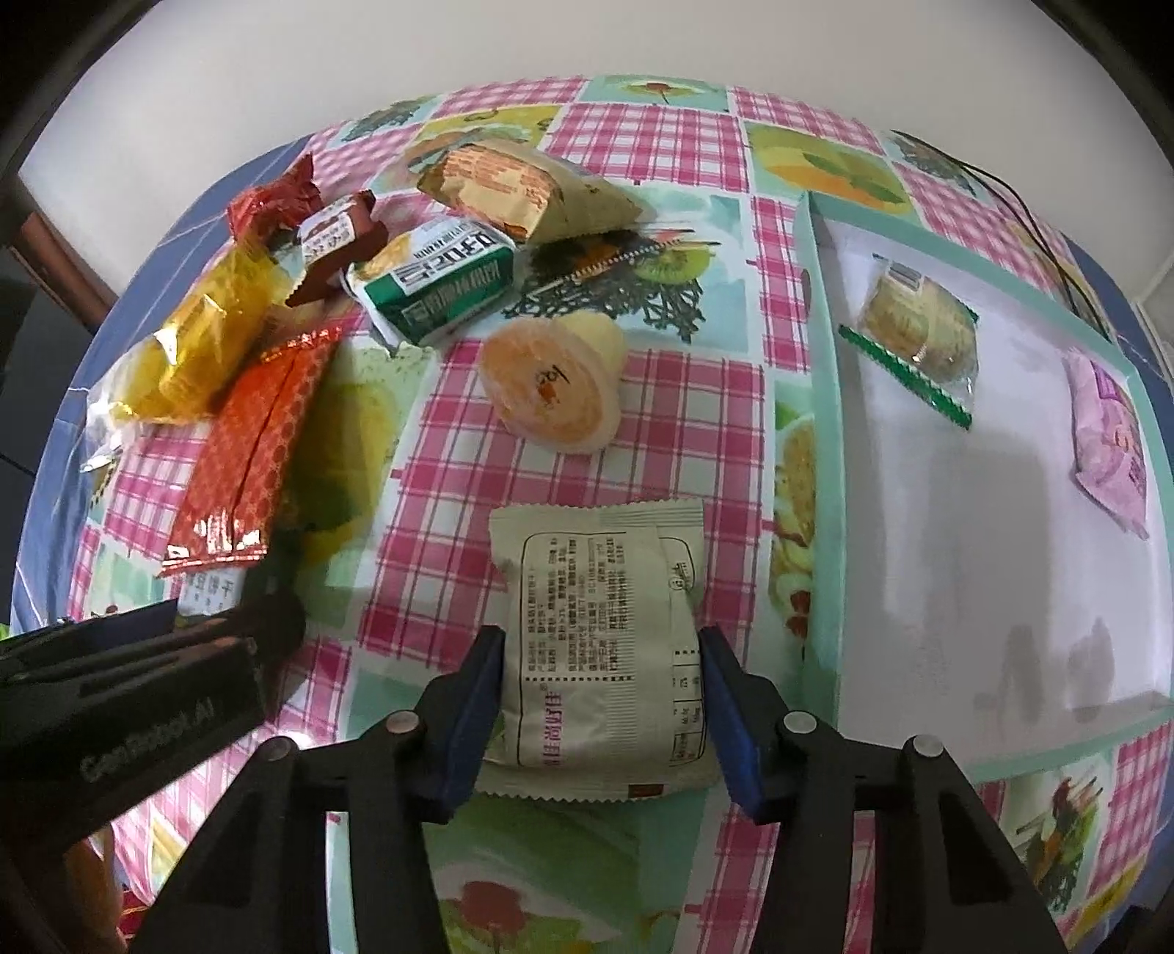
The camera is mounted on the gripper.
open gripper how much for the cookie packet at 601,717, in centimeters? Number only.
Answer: 4.8
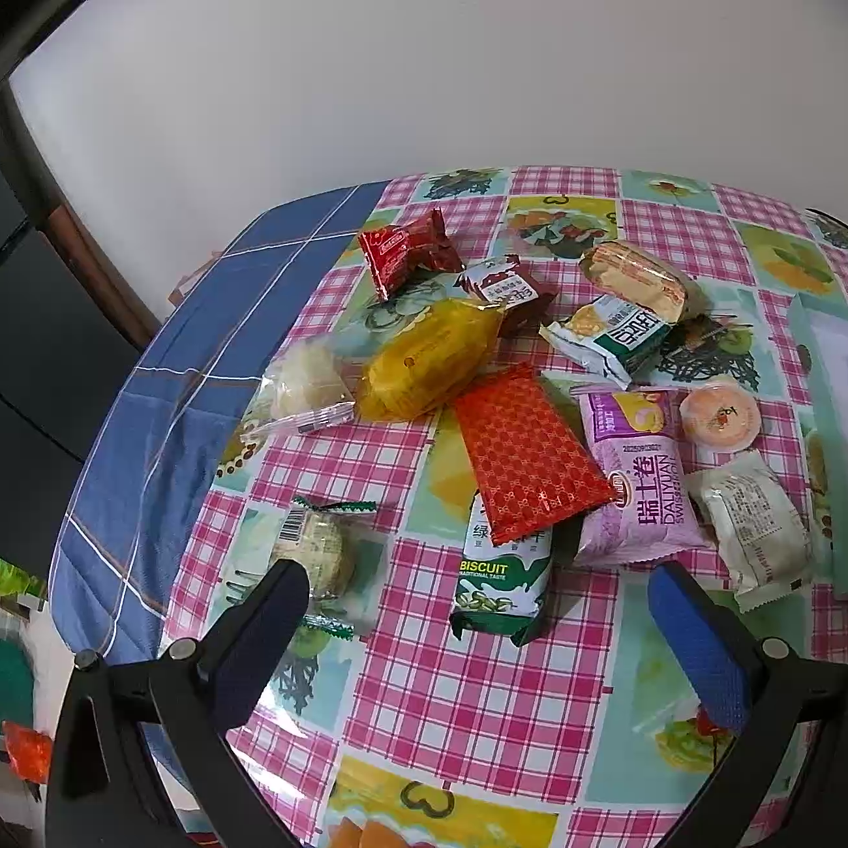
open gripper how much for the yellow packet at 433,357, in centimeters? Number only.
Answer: 5.1
